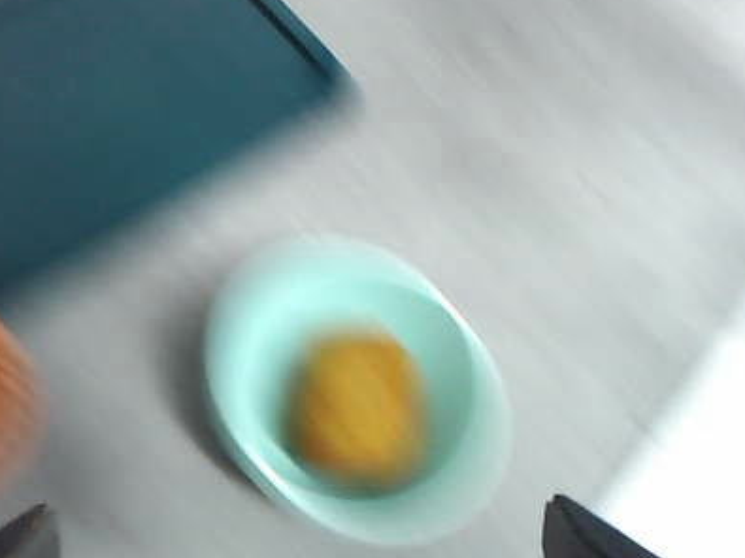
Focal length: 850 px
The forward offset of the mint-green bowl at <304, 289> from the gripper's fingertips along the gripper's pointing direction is 28.0cm.
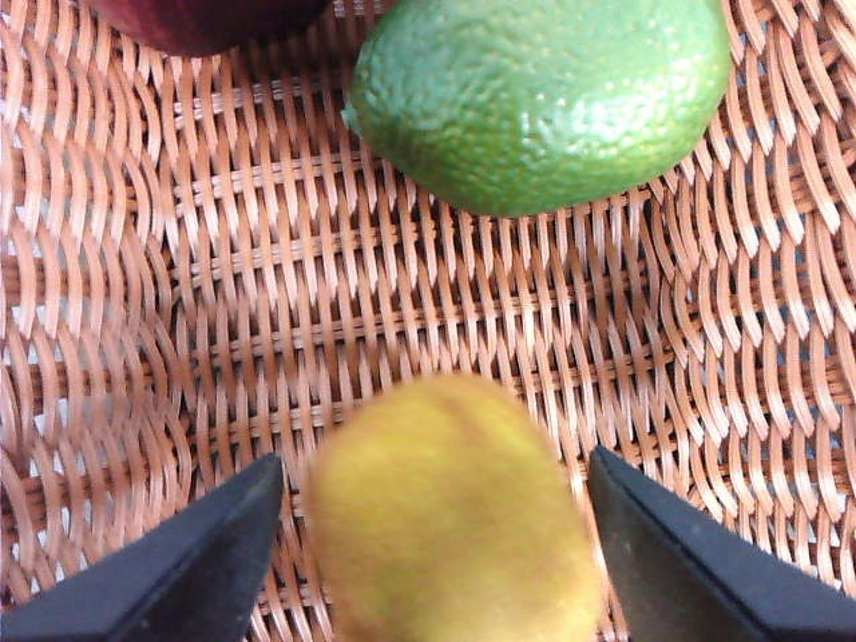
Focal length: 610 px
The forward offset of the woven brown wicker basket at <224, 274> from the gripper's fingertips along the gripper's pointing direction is 5.2cm.
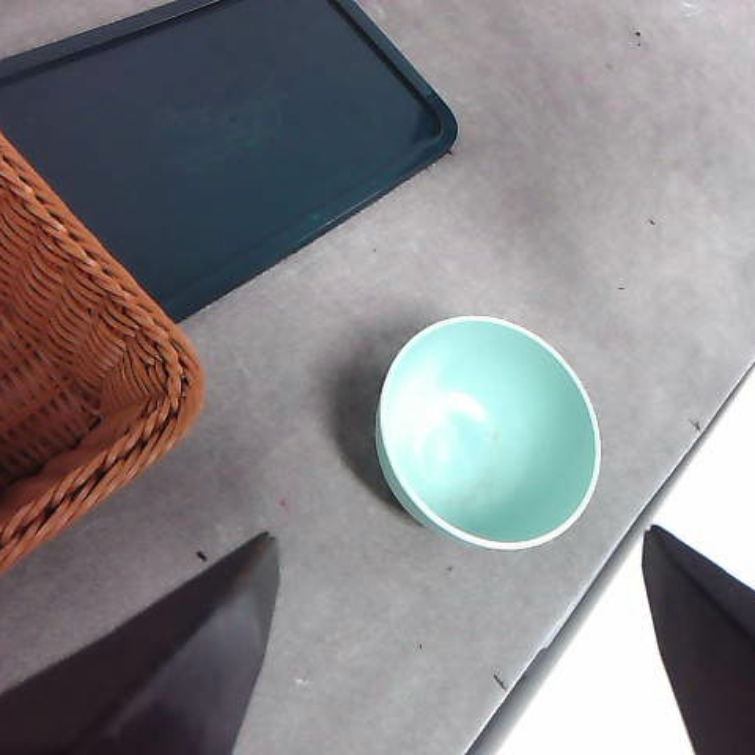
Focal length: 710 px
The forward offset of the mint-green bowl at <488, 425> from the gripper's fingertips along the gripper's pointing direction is 26.9cm.
